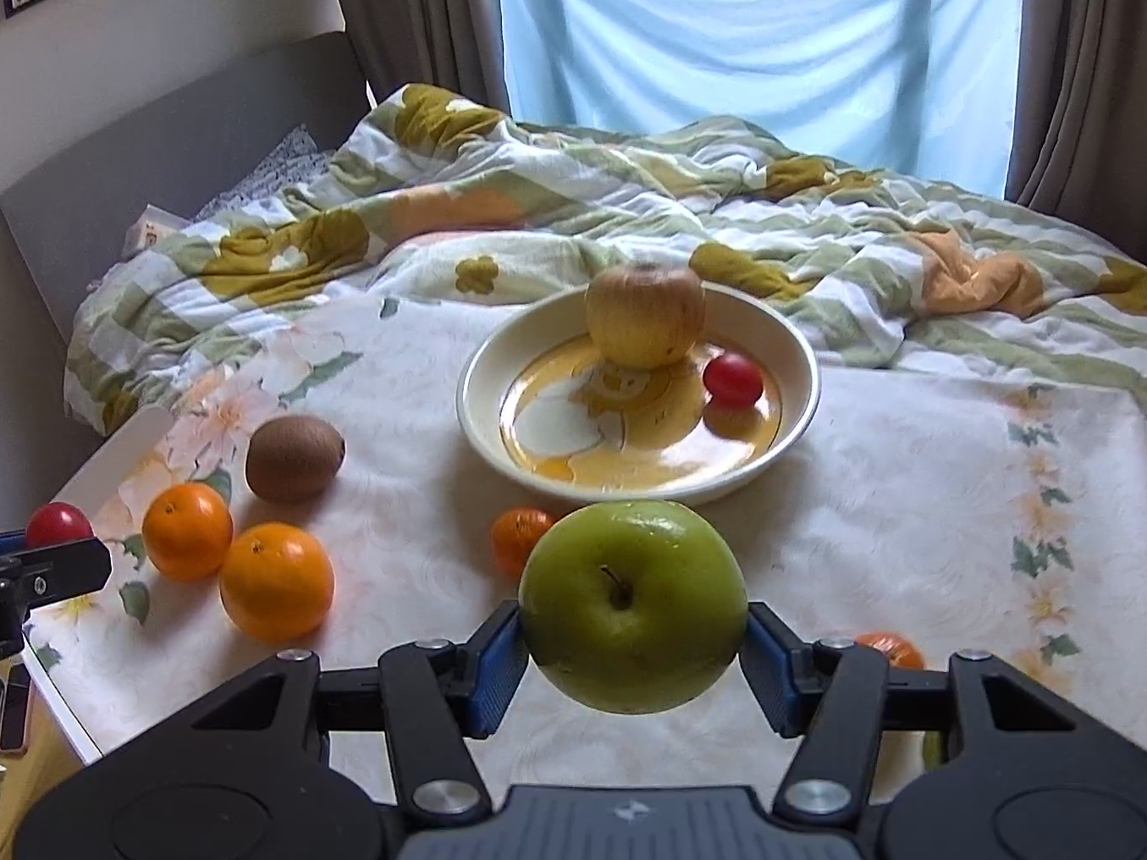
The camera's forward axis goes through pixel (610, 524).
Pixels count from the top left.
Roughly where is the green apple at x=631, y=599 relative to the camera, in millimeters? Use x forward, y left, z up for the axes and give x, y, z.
[115, -1, -25]

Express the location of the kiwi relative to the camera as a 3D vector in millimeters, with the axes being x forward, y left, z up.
[316, 186, 4]

